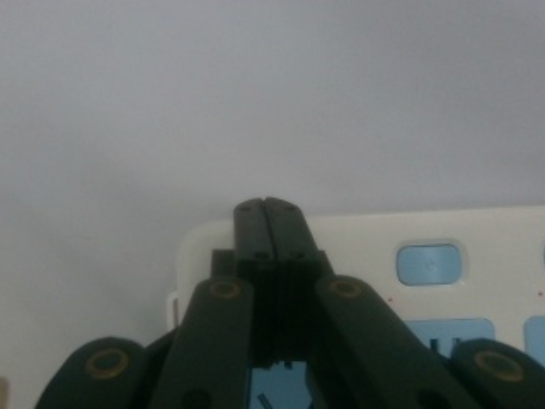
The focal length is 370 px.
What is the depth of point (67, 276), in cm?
14.4
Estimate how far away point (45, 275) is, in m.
0.14
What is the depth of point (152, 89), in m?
0.14
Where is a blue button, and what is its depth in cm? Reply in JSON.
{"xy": [430, 263], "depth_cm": 10.8}
